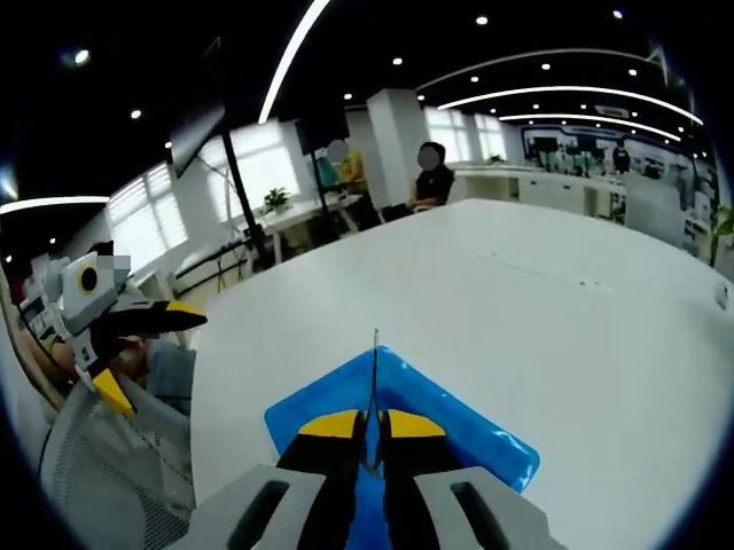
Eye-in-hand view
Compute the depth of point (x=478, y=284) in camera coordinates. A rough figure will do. 14 inches
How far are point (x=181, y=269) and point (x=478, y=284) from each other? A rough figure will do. 34 inches
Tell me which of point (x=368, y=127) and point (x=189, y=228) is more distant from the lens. point (x=368, y=127)
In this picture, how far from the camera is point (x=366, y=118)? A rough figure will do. 149 inches
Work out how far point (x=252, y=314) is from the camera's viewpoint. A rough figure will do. 18 inches
